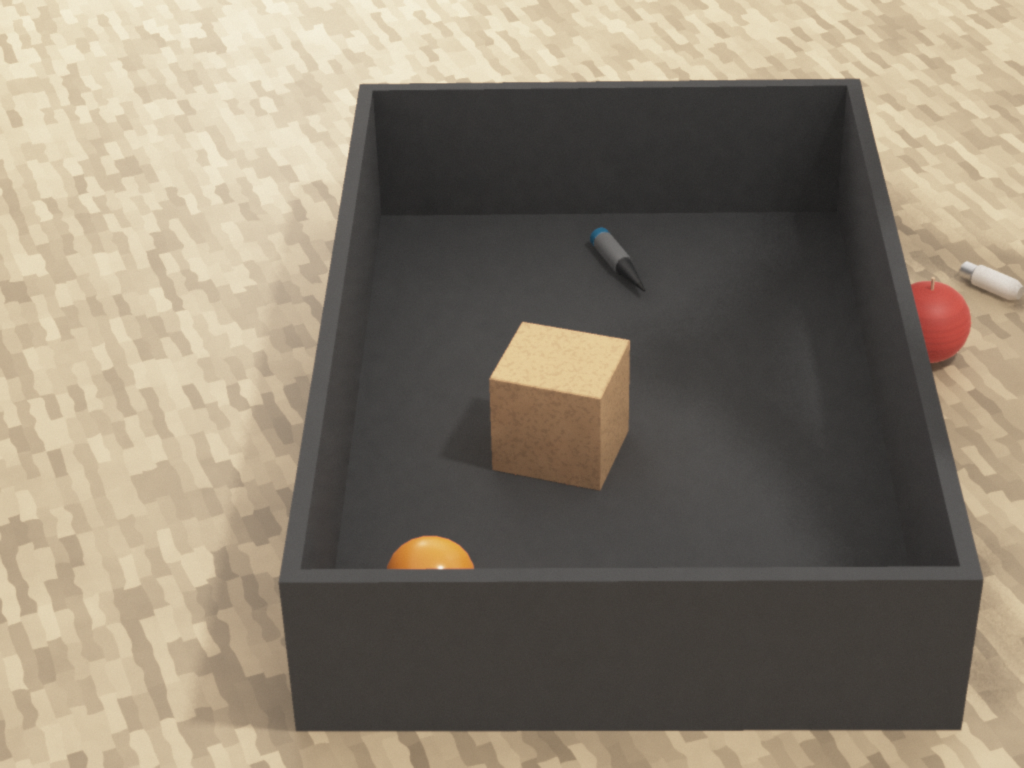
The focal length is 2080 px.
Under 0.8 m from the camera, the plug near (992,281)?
No.
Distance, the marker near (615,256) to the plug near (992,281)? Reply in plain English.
It comes to 0.29 m.
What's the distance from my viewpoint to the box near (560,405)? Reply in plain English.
It's about 1.40 m away.
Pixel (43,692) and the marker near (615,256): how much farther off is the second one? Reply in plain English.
0.35 m.
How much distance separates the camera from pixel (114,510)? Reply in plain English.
I'd say 1.43 m.
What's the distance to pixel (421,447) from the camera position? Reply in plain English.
Roughly 1.48 m from the viewpoint.
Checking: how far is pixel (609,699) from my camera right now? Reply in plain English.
Its depth is about 1.24 m.
